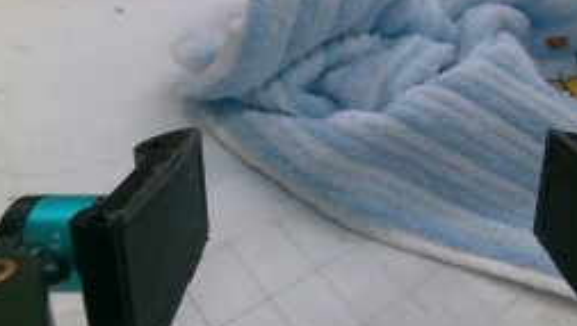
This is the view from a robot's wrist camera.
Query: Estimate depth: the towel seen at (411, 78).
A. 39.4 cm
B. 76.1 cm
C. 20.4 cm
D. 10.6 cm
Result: C. 20.4 cm
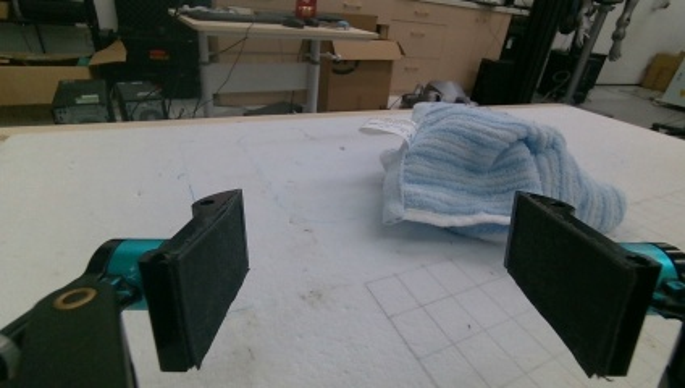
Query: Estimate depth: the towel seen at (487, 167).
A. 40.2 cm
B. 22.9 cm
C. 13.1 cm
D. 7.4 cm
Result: B. 22.9 cm
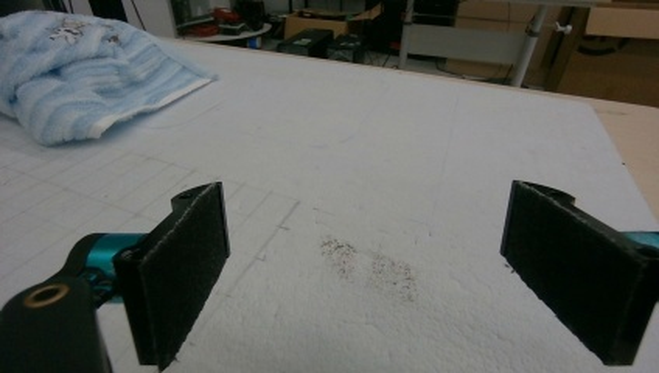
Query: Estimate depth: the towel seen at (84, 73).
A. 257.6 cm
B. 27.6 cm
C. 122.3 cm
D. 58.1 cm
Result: B. 27.6 cm
